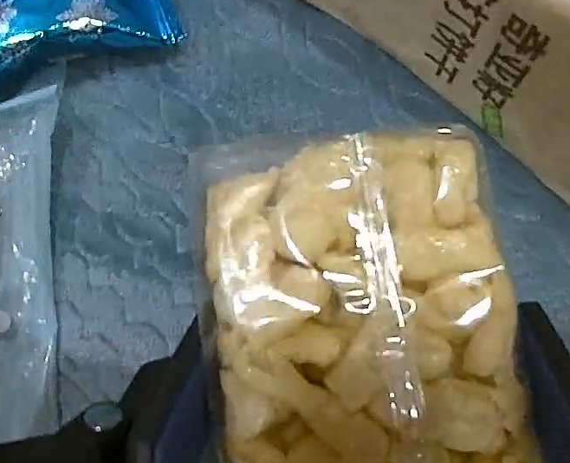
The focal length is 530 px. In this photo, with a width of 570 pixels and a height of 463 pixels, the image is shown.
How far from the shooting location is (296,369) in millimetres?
99

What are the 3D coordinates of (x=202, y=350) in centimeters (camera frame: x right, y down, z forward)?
(-1.7, 2.4, 10.6)

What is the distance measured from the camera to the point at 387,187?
0.106 meters

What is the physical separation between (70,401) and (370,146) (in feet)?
0.330

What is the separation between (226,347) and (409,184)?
49 mm

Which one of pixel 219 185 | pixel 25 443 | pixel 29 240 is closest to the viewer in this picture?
pixel 25 443

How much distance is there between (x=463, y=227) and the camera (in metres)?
0.105

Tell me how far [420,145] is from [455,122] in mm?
34

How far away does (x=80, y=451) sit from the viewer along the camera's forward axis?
7.5 cm

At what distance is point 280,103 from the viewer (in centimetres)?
14.0

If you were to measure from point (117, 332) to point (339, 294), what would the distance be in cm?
6.3

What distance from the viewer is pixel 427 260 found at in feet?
0.333

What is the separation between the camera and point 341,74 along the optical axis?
0.141 m

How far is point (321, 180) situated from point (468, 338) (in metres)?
0.043

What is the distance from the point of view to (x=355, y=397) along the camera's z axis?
0.096 metres

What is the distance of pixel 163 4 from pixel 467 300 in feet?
0.372

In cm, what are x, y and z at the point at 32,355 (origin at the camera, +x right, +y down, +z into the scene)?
(-7.0, 3.5, 13.1)

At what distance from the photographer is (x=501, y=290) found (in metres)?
0.101

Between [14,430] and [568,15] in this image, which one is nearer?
[568,15]

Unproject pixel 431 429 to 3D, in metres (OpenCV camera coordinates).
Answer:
(0.027, 0.039, 0.094)

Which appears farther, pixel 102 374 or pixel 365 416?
pixel 102 374

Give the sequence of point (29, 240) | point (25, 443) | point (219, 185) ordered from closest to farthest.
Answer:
point (25, 443)
point (219, 185)
point (29, 240)

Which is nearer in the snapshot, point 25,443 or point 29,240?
point 25,443
